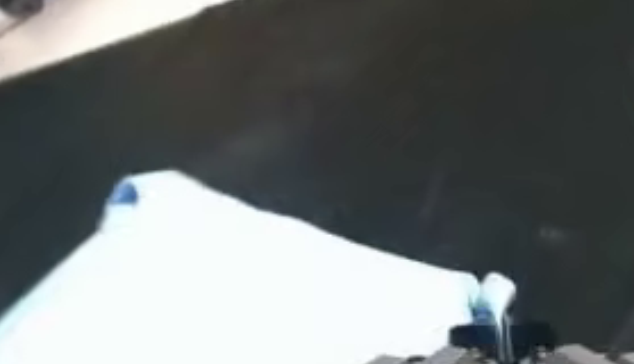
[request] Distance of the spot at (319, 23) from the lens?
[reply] Somewhere near 54.3 cm.
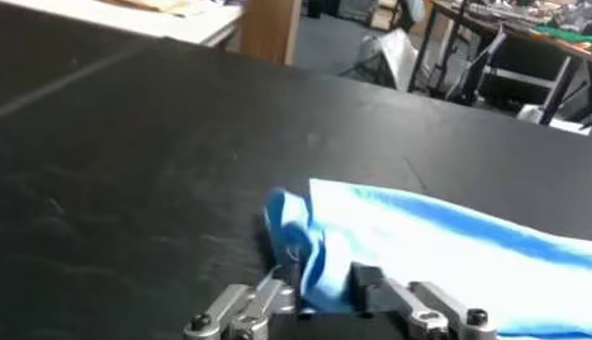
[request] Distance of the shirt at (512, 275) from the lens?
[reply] Somewhere near 26.9 cm.
